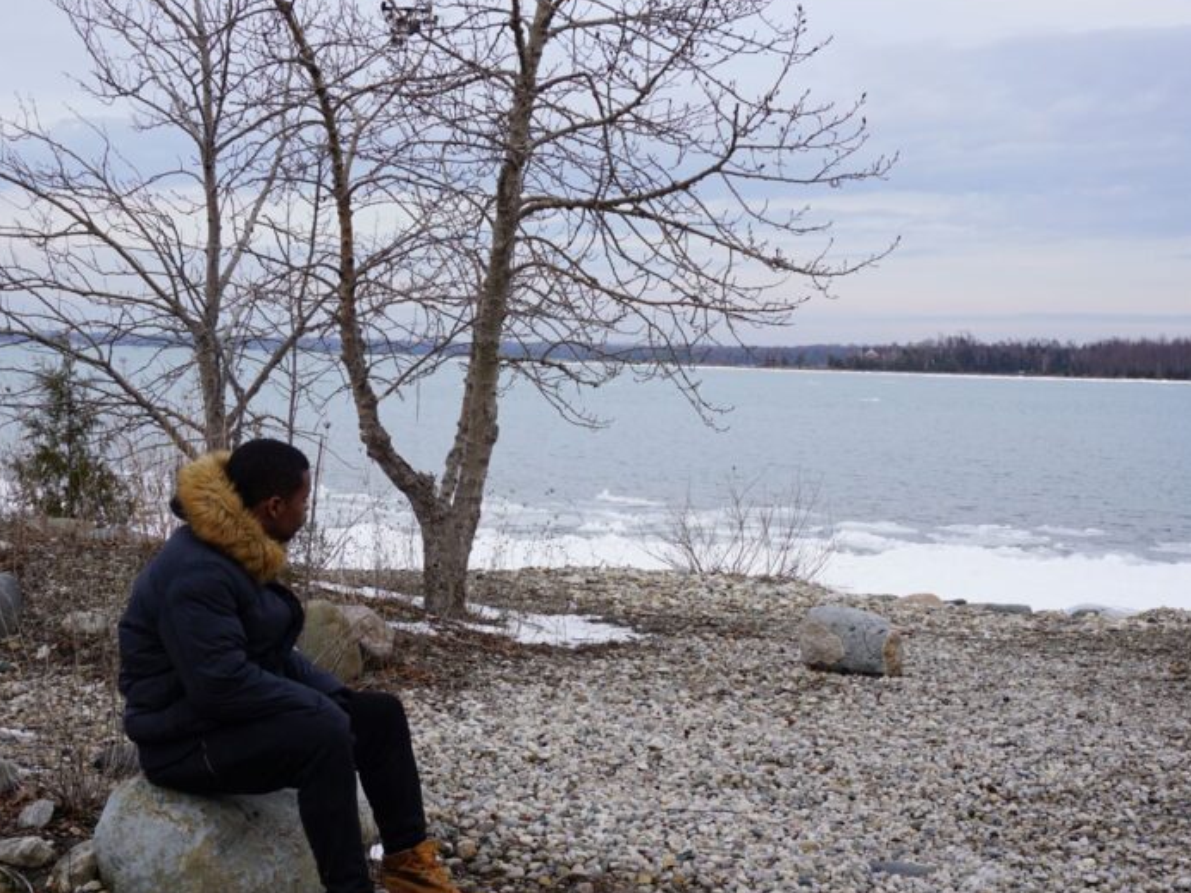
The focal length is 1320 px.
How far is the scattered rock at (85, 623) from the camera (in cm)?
842.2
